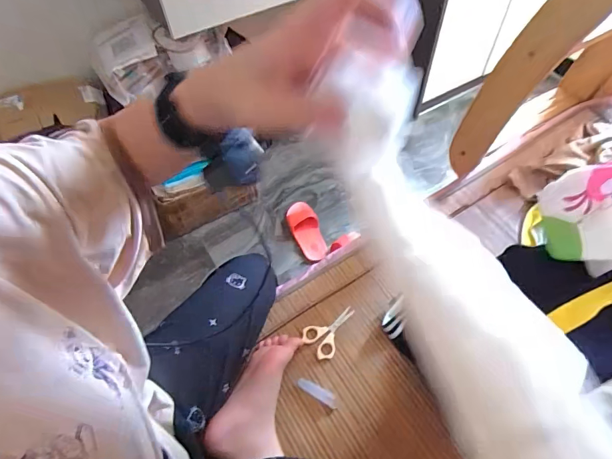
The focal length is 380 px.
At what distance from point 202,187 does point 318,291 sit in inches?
23.97

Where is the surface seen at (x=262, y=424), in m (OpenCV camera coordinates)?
(-0.067, 0.301, 0.592)

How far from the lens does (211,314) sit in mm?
633

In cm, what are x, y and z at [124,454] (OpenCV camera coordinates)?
(-13.1, 16.2, 27.5)

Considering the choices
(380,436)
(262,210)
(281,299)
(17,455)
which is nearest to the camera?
(17,455)

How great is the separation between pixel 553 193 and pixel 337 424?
529mm

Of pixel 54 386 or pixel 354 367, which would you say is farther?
pixel 354 367

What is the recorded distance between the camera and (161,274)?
1207 mm

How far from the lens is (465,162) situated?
0.958 meters

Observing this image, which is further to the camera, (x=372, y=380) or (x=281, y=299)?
(x=281, y=299)

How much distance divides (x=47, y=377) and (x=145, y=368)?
0.652ft

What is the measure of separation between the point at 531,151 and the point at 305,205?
68.2cm

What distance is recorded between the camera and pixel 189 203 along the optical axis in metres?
1.199

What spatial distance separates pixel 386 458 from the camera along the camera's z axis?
608 mm

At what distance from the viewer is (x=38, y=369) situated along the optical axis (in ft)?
0.791

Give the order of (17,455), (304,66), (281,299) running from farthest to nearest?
(281,299), (17,455), (304,66)

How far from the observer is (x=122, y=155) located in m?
0.344

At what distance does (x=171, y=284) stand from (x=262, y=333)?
58.5 centimetres

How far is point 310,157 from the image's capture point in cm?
143.0

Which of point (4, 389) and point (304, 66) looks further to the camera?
point (4, 389)

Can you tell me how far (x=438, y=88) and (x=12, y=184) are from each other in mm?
1663

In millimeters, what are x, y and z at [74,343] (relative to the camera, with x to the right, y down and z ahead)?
(-172, 85, 283)

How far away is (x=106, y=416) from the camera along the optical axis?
0.271m
